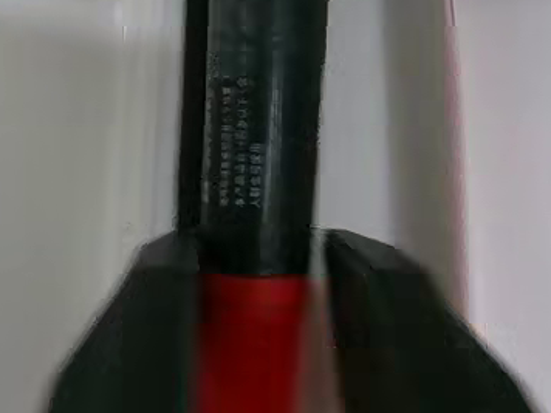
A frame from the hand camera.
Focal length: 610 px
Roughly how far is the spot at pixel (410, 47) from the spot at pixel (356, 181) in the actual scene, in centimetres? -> approximately 2.6 centimetres
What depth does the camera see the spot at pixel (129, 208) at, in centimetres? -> approximately 10.8 centimetres
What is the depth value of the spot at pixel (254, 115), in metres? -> approximately 0.093 metres
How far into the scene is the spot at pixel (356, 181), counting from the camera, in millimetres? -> approximately 108 millimetres
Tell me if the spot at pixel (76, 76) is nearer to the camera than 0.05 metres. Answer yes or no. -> no
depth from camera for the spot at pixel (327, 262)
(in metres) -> approximately 0.099 metres
